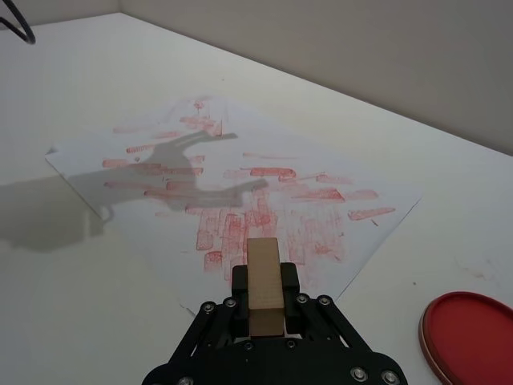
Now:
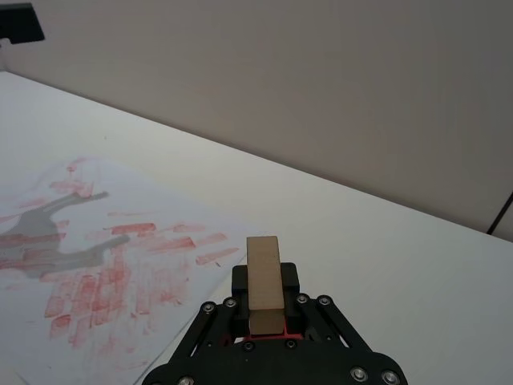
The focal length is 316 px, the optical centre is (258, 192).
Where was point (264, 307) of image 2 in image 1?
moved
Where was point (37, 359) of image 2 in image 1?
[196, 291]
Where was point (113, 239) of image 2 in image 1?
[252, 181]
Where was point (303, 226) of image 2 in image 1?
[468, 194]
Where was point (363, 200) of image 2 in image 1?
out of view
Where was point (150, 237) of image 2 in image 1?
[291, 183]
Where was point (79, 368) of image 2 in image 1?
hidden
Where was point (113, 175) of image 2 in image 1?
[241, 116]
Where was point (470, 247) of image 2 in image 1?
out of view
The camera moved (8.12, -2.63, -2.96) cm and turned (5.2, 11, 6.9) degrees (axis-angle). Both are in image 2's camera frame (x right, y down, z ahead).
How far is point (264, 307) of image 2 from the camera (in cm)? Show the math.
Match in image 1: it moved, so can't triangulate
Depth by eye ≈ 14.6 cm
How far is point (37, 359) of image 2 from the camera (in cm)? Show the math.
Match in image 1: (196, 291)
Lens distortion: small
With the camera's turn undone = (196, 291) rotated by (-5.2, -11, -6.9) degrees = (142, 342)
Disparity in x = 142 - 37 = 105 px
Pixels from centre = 142 - 258 = -116 px
Depth = (focal length · move right - pixels from centre · move ahead) / disparity = (316 · 8.12 - (-116) · (-2.96)) / 105 = (2565.92 - 343.36) / 105 = 2222.56 / 105 = 21.2 cm
